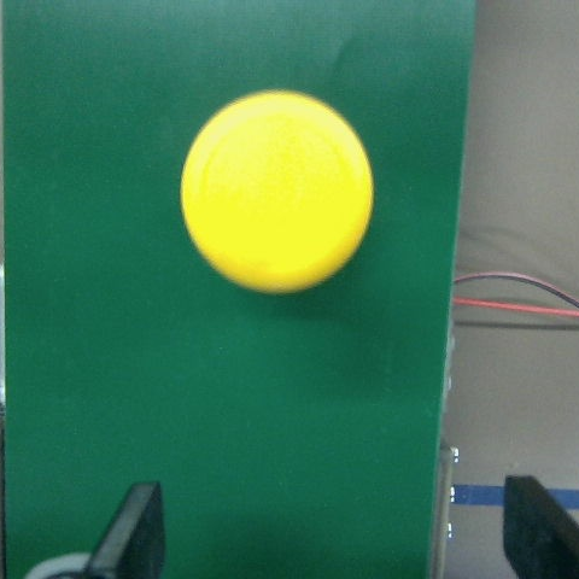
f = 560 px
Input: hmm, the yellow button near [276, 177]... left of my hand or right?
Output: left
